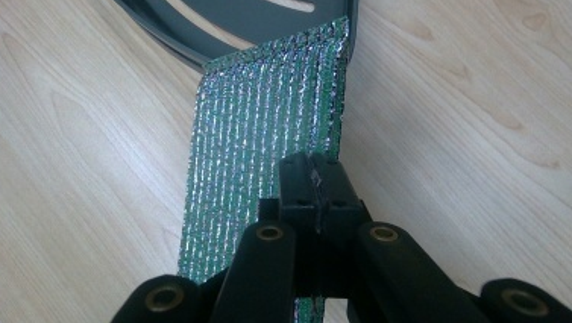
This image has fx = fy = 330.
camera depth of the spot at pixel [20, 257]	219 mm
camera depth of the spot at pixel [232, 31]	230 mm
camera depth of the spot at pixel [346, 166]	222 mm
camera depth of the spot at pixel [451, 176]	221 mm
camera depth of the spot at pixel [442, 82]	226 mm
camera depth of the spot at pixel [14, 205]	222 mm
